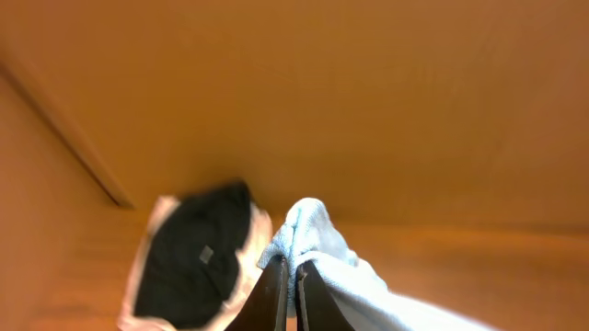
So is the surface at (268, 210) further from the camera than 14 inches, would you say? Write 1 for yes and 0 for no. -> 1
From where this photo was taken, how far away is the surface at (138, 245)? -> Around 27.9 inches.
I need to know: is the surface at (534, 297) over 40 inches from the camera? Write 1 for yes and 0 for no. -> 0
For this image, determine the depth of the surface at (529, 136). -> Around 20.9 inches.
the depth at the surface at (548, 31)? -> Around 15.3 inches.
